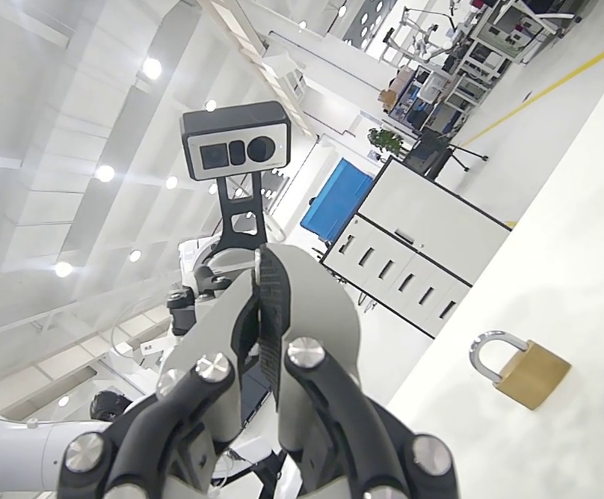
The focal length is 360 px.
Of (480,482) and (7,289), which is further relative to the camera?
(7,289)

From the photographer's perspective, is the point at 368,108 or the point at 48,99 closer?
the point at 48,99

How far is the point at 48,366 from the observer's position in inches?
203.22

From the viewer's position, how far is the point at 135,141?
15.952 feet

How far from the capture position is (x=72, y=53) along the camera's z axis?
11.728 feet

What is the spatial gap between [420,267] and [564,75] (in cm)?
233.1

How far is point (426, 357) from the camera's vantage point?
1.682 feet

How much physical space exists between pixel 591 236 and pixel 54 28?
456.2 centimetres

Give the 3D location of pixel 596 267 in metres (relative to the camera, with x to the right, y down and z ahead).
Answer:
(0.236, 0.014, 0.309)

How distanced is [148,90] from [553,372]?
5.470m

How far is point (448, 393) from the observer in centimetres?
40.3

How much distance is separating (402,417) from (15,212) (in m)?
4.867

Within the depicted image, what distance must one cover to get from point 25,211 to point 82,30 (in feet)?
7.083

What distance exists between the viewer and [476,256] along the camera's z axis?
6.590 feet

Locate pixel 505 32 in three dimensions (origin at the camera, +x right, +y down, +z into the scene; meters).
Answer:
(2.260, -2.402, 4.257)

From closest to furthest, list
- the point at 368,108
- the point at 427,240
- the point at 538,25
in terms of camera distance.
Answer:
the point at 427,240 < the point at 538,25 < the point at 368,108

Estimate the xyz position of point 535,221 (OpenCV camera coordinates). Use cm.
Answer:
(27.4, -3.3, 45.4)

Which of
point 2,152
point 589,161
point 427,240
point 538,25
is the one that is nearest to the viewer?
point 589,161

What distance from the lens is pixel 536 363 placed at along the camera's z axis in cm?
27.2

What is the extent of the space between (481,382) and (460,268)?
5.883 feet

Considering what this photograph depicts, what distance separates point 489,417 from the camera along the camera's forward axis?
12.47 inches

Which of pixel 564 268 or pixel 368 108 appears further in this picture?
pixel 368 108

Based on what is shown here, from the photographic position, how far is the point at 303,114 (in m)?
6.692
